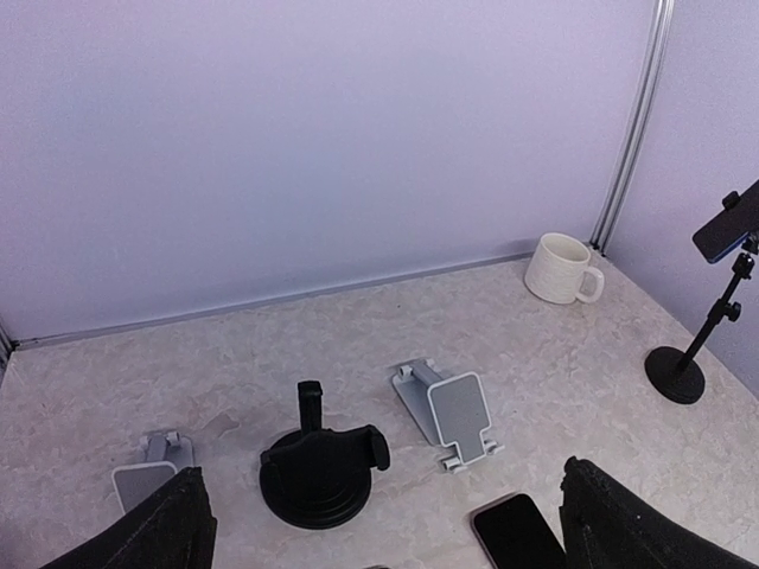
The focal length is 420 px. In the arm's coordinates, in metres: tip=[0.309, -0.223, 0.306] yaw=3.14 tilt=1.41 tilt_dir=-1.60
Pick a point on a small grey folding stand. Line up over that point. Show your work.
Small grey folding stand: pixel (448, 408)
Spot straight below the gripper: below the image
Error right in the image: about 0.097 m
Error up in the image: about 0.220 m
Image right, in the arm's axes = (cos(yaw), sin(yaw)) = (cos(3.14), sin(3.14)) = (-1.000, 0.002)
Image up, in the arm's axes = (-sin(yaw), cos(yaw)) = (-0.002, -1.000)
Move = error right * image right + error up * image up = 0.097 * (-1.000, 0.002) + 0.220 * (-0.002, -1.000) = (-0.097, -0.220) m
New position = tip + move = (0.309, -0.223) + (-0.097, -0.220) = (0.212, -0.443) m
Length of the move = sqrt((-0.097)^2 + (-0.220)^2) = 0.240 m
Already lined up (within 0.02 m)? 0.240 >= 0.02, so no
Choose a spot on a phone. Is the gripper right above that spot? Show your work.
Phone: pixel (517, 539)
Spot straight below the gripper: below the image
Error right in the image: about 0.162 m
Error up in the image: about 0.085 m
Image right, in the arm's axes = (cos(yaw), sin(yaw)) = (cos(3.14), sin(3.14)) = (-1.000, 0.002)
Image up, in the arm's axes = (-sin(yaw), cos(yaw)) = (-0.002, -1.000)
Move = error right * image right + error up * image up = 0.162 * (-1.000, 0.002) + 0.085 * (-0.002, -1.000) = (-0.162, -0.085) m
New position = tip + move = (0.309, -0.223) + (-0.162, -0.085) = (0.147, -0.308) m
Length of the move = sqrt((-0.162)^2 + (-0.085)^2) = 0.183 m
Lined up (within 0.02 m)? 0.183 >= 0.02, so no
